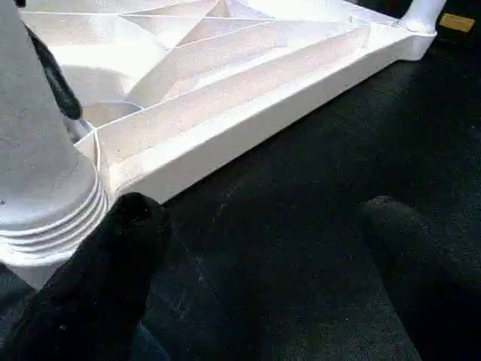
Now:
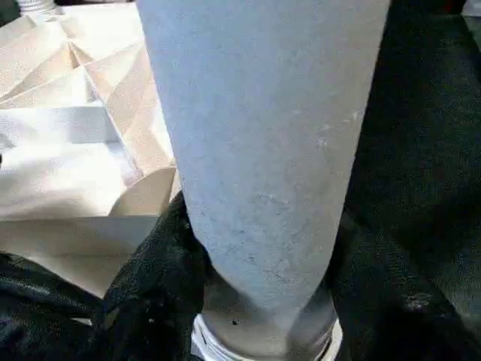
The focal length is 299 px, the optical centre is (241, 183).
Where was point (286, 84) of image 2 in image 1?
out of view
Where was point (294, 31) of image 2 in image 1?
out of view
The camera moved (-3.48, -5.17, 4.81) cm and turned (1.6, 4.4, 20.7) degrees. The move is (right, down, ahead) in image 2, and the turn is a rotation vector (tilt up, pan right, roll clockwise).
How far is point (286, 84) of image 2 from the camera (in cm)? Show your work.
Match in image 1: out of view, so can't triangulate
Estimated depth ≈ 4.8 cm
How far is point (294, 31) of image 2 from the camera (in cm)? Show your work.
Match in image 1: out of view, so can't triangulate
Estimated depth ≈ 4.4 cm
